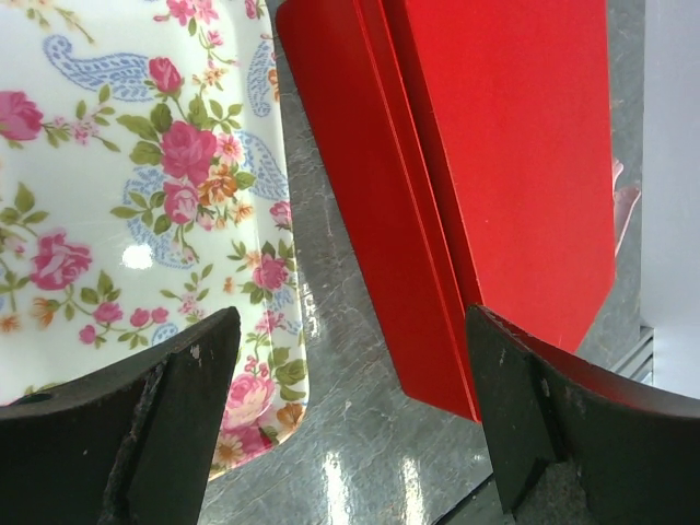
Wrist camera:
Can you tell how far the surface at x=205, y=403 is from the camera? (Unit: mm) Roughly 114 millimeters.
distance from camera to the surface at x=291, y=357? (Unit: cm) I'd say 20.7 centimeters.
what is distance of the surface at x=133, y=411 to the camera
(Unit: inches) Depth: 3.1 inches.
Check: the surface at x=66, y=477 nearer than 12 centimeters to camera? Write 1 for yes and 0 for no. 1
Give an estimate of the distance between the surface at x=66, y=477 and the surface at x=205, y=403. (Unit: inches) About 2.1 inches.
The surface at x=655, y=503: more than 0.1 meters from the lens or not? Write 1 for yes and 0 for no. 0
